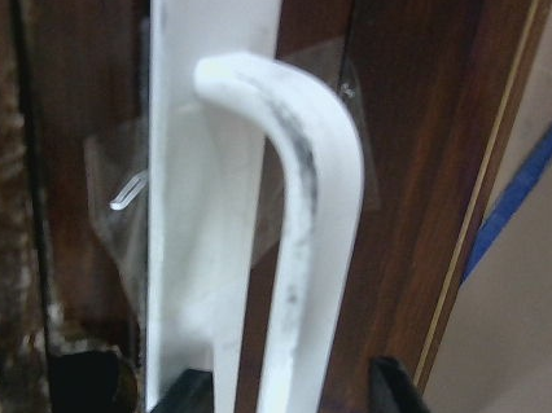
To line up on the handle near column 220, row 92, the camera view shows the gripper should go up.
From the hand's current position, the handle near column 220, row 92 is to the left.
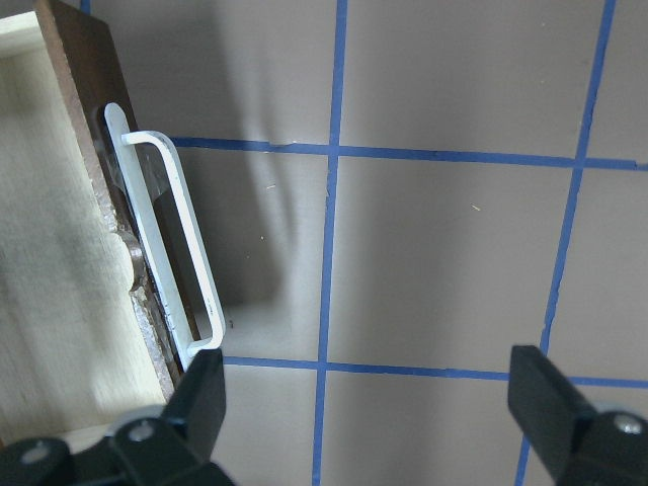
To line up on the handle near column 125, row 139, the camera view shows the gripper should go up.
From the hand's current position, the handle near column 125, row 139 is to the left.
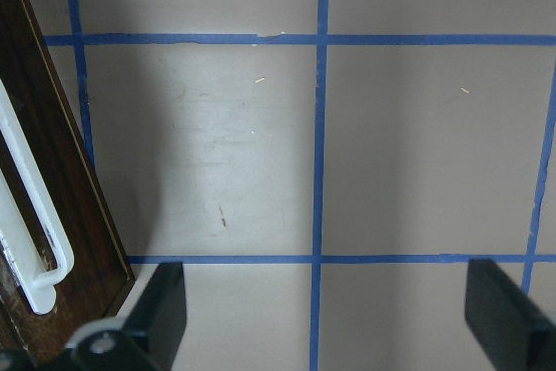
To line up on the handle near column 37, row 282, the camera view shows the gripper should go down.
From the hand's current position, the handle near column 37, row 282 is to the left.
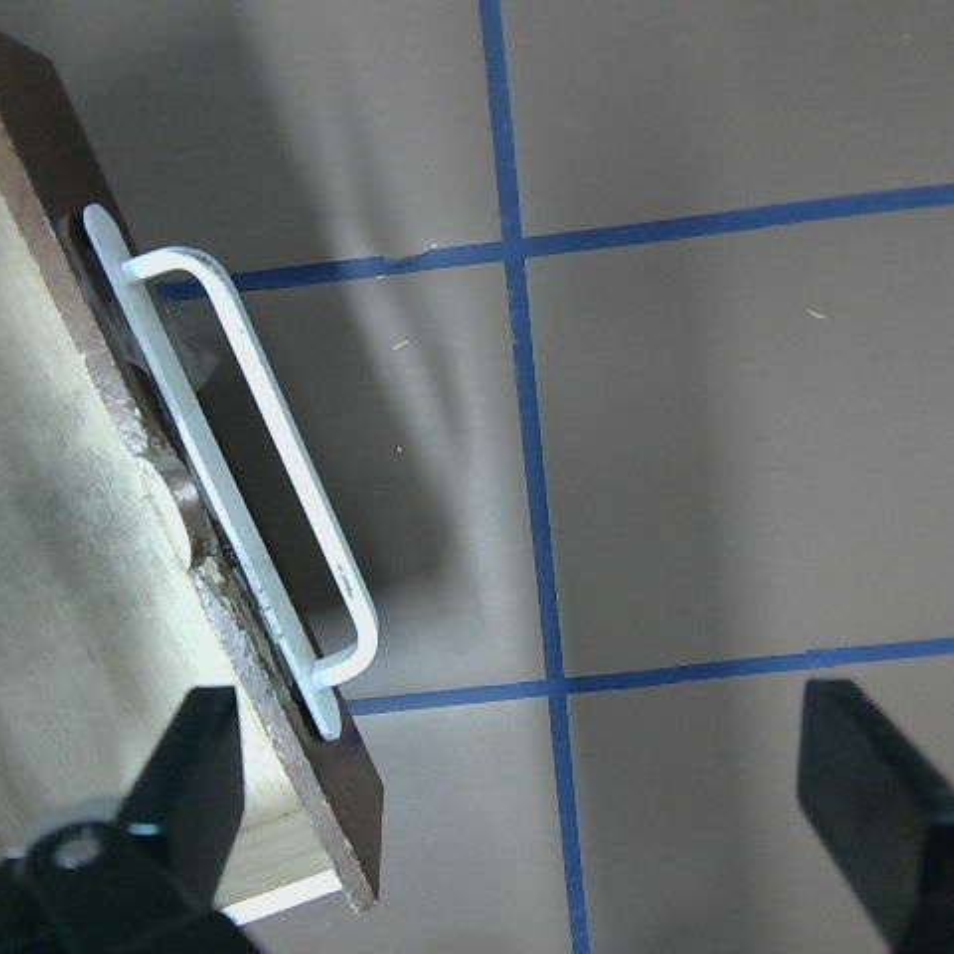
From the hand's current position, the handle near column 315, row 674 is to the left.
